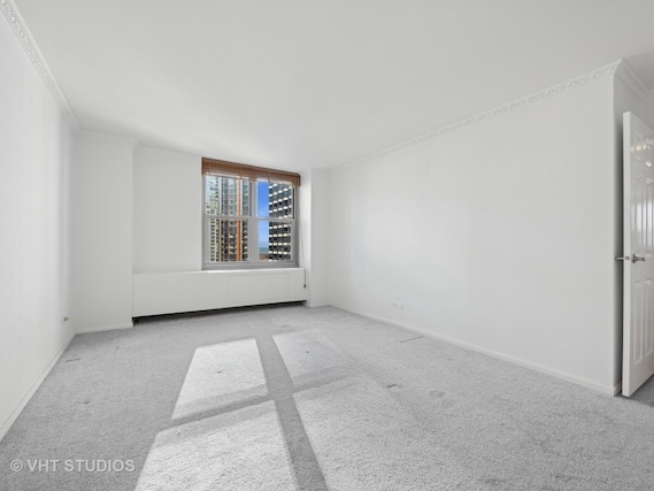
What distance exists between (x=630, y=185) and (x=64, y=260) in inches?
201

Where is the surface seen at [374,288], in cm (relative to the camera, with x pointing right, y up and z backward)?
(71, -63, -458)

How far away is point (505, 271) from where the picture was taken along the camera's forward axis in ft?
9.49

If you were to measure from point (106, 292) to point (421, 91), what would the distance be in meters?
4.34

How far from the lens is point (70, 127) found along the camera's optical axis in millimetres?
3566

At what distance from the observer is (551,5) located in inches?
66.5

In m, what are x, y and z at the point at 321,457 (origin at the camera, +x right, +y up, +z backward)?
(-0.03, -1.09, -1.60)

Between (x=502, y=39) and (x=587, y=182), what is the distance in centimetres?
128

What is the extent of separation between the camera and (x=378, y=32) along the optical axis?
77.7 inches

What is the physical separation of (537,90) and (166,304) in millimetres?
5001

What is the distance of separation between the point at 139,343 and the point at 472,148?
4.20 metres

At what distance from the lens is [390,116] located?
3249mm

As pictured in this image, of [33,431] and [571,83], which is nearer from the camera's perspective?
[33,431]

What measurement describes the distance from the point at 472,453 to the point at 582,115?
2.60 m

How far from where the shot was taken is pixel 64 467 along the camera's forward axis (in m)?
1.57

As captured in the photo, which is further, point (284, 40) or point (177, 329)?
point (177, 329)

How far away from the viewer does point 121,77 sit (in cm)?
261

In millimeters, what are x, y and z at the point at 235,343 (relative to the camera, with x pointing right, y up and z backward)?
(-1024, -1096, -3509)

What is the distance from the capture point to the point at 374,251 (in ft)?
15.0

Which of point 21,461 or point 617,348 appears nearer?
point 21,461

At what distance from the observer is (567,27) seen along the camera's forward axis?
185 cm

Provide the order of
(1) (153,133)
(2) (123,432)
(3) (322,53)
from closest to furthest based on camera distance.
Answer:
(2) (123,432)
(3) (322,53)
(1) (153,133)

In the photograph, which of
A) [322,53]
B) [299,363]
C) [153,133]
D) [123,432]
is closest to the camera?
[123,432]
